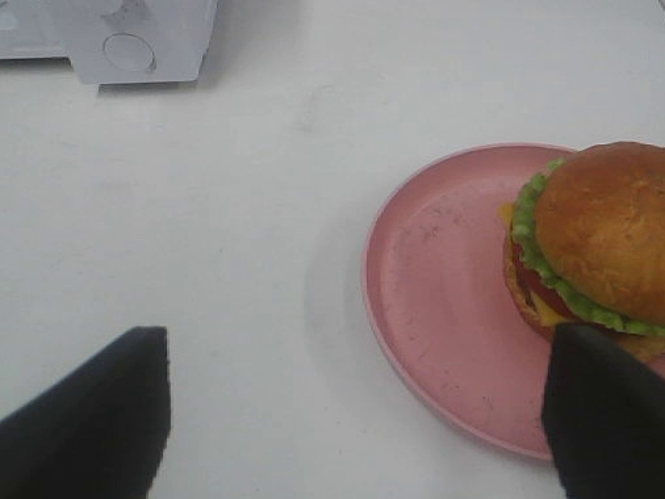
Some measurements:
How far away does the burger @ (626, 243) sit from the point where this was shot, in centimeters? 28.3
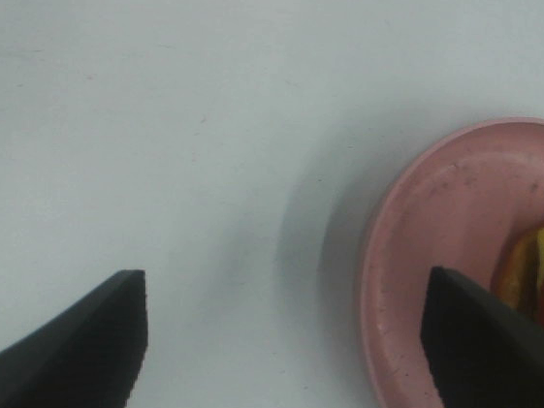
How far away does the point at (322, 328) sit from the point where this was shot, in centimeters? 26.5
